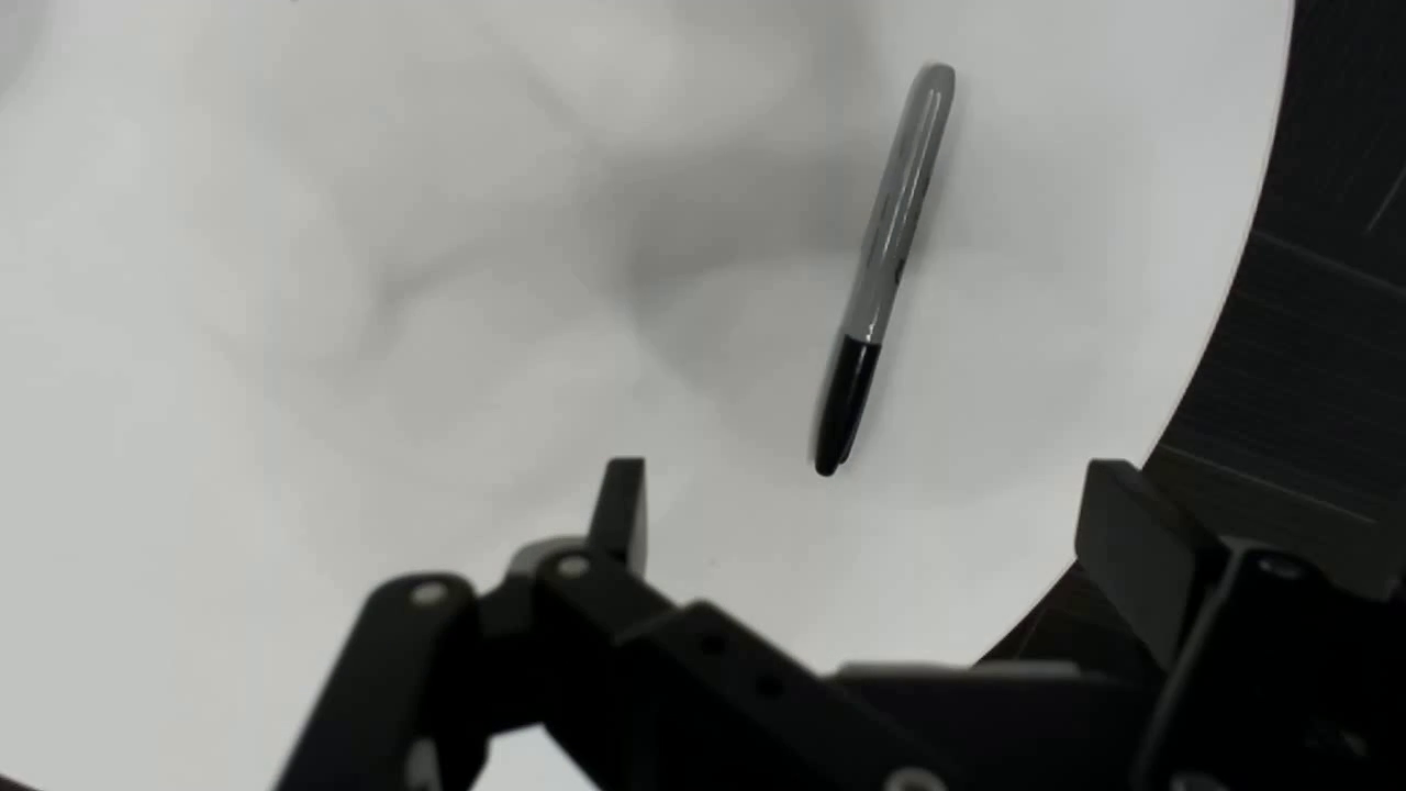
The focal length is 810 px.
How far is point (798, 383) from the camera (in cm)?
28.2
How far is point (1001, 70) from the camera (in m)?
0.247
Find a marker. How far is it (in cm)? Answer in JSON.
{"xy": [935, 84], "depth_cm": 24.5}
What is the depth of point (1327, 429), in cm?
111.1
